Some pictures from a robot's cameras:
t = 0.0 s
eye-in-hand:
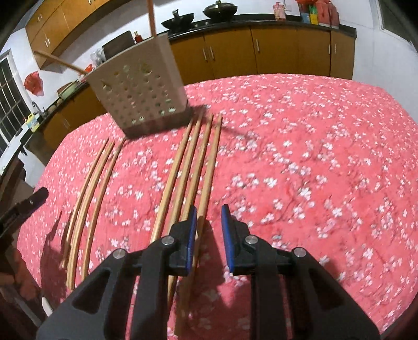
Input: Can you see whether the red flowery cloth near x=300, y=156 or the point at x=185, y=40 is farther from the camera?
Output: point at x=185, y=40
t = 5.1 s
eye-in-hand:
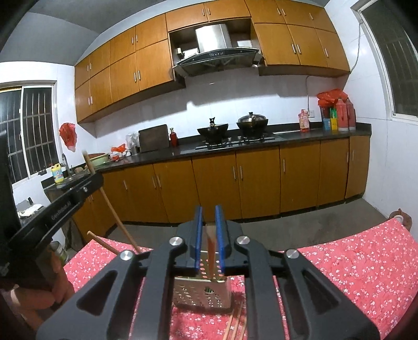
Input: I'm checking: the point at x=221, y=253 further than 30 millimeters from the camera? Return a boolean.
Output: True
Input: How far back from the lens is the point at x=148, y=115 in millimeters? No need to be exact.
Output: 1908
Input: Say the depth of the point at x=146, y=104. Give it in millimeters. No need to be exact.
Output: 1875
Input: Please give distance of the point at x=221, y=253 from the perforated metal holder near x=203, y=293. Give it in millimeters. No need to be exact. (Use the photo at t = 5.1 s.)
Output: 216
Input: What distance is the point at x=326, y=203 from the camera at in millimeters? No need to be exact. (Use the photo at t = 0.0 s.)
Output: 118
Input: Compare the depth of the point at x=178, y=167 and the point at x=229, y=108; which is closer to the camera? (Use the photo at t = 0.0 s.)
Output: point at x=178, y=167
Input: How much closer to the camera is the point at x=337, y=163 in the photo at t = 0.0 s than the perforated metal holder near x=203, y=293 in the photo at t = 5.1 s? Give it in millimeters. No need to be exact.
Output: 74
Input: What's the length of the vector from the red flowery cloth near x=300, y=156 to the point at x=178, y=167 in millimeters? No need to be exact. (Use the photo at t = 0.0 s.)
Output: 141
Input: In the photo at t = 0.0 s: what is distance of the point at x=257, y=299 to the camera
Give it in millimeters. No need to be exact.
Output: 43
